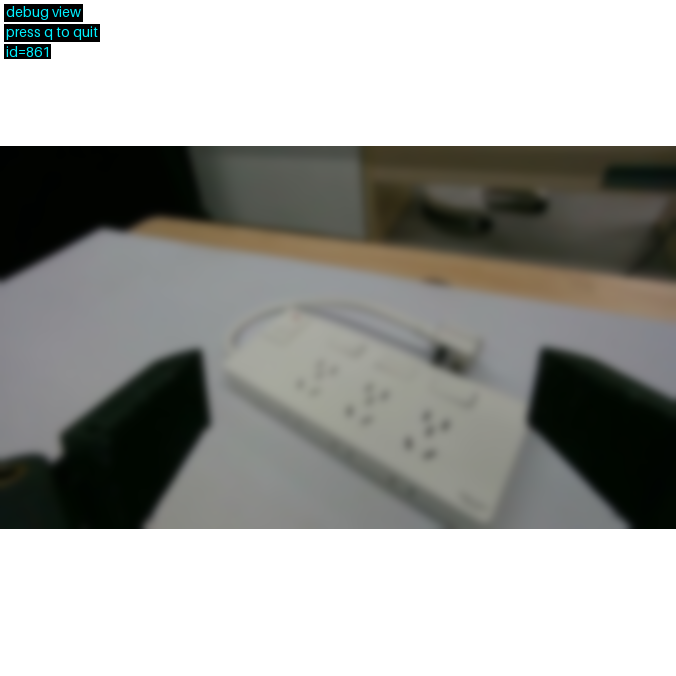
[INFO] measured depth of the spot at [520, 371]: 27.2 cm
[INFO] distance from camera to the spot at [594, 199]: 185.4 cm
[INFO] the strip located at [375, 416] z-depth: 22.7 cm
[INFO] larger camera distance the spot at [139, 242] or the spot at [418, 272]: the spot at [139, 242]
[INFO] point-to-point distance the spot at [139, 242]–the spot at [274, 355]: 38.4 cm
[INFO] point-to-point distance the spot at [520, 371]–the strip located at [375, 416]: 13.0 cm
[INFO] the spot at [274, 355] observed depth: 27.8 cm
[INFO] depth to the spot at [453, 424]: 21.6 cm
